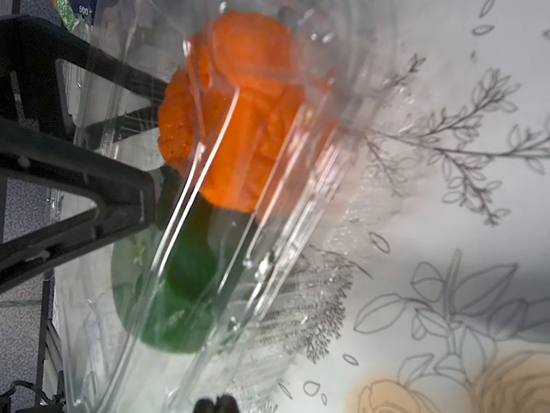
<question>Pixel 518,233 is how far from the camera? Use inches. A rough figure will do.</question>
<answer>4</answer>
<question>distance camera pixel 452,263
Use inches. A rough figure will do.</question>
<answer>4</answer>
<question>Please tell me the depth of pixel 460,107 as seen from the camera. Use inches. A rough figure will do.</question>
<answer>4</answer>
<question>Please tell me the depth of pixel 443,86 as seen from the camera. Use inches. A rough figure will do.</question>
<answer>4</answer>
